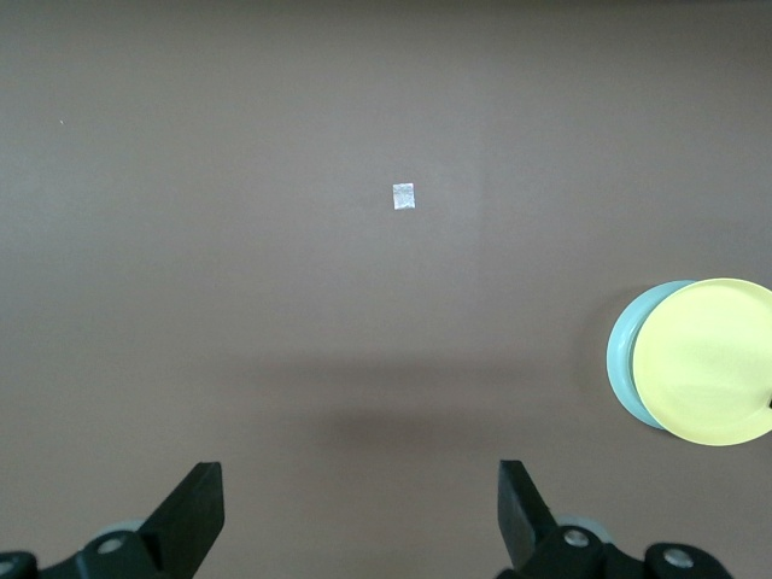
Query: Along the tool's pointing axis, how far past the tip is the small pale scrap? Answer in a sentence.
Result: Along where the gripper points, the separation between its tips and the small pale scrap is 396 mm.
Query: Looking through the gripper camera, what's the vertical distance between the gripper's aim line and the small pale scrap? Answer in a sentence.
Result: In end-effector coordinates, the vertical delta from the gripper's pointing axis to the small pale scrap is 150 mm up.
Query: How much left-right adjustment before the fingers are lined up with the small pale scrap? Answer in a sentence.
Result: For the fingers to line up with the small pale scrap, the hand should shift 26 mm right.
